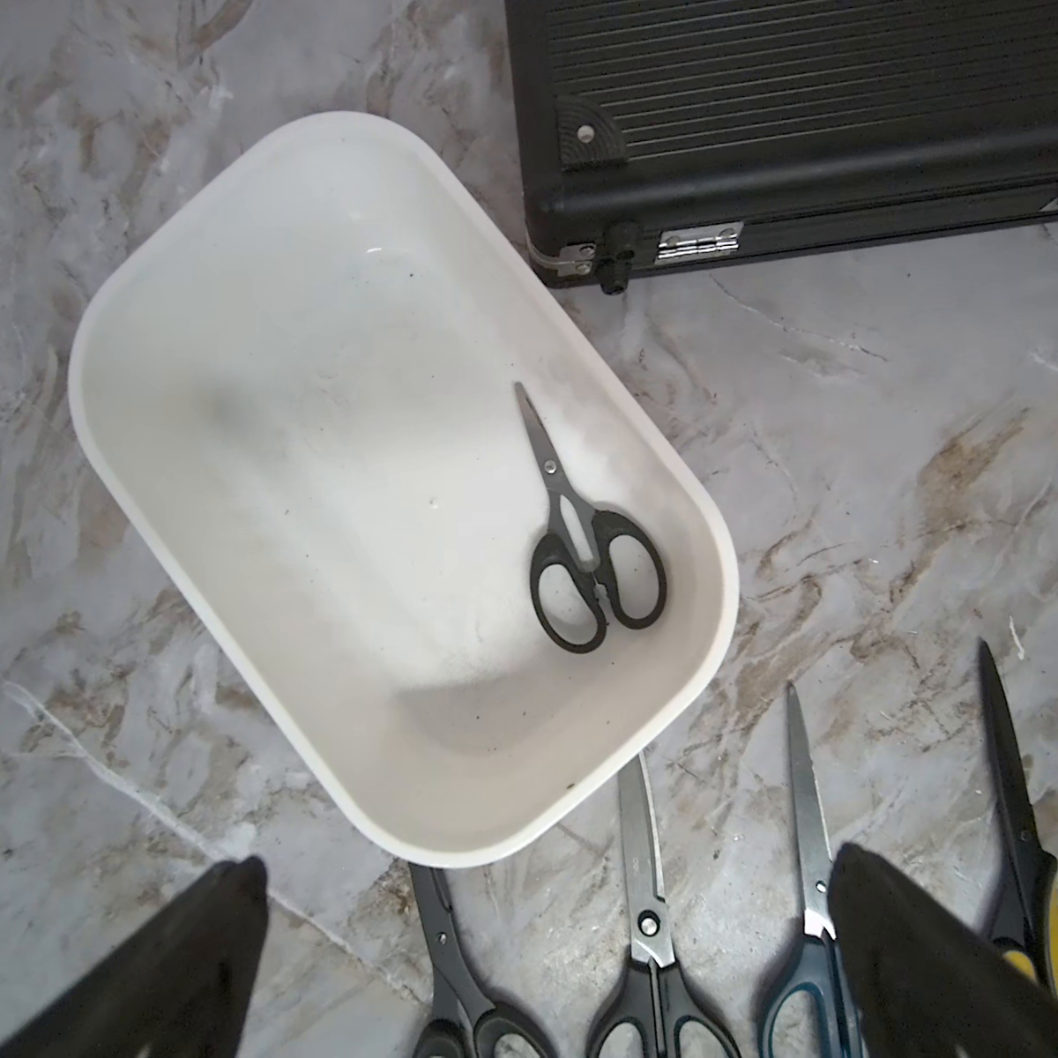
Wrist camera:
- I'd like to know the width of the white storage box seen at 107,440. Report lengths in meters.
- 0.164 meters
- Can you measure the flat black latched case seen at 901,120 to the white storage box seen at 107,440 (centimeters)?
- 30.7 centimeters
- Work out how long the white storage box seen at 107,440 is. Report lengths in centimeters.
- 24.9 centimeters
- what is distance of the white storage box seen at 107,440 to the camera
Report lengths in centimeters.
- 21.9 centimeters
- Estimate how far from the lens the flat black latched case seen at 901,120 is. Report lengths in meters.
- 0.210 meters
